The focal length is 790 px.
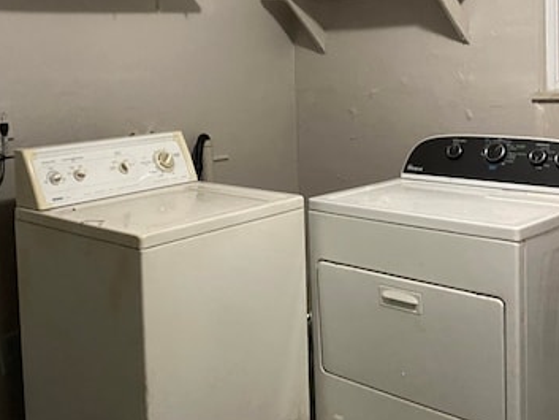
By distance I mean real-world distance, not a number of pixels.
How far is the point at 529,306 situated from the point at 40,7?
69.6 inches

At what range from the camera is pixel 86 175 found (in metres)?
2.40

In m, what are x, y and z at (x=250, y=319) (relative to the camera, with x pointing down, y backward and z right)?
(0.31, -2.29, -0.08)

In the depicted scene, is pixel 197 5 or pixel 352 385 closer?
pixel 352 385

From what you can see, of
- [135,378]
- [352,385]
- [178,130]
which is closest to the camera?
[135,378]

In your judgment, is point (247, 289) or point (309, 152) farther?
point (309, 152)

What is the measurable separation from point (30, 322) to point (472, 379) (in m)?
1.29

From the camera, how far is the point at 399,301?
7.33 ft

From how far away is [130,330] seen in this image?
204 centimetres

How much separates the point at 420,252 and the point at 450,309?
0.17 meters

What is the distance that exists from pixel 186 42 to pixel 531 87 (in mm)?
1272

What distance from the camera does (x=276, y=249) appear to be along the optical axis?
7.69 ft

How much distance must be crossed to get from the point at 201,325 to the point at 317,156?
4.62 feet

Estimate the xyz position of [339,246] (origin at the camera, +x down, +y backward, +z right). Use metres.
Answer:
(0.11, -2.37, 0.18)

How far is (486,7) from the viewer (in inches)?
107

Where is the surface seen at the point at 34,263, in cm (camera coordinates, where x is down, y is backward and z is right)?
(16, -233, -73)

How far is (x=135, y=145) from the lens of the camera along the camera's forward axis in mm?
2572

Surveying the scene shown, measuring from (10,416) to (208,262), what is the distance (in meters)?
1.02

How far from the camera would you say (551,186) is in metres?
2.34

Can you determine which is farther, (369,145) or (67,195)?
(369,145)

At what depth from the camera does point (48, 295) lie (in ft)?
7.55

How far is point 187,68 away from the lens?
3.00m

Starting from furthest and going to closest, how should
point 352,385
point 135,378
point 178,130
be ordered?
point 178,130, point 352,385, point 135,378
